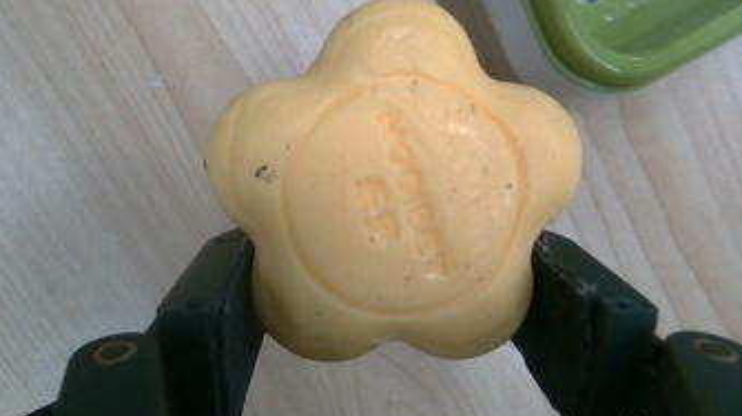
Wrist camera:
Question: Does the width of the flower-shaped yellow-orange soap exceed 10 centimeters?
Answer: No

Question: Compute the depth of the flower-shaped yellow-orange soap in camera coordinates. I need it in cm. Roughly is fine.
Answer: 6 centimeters or so.

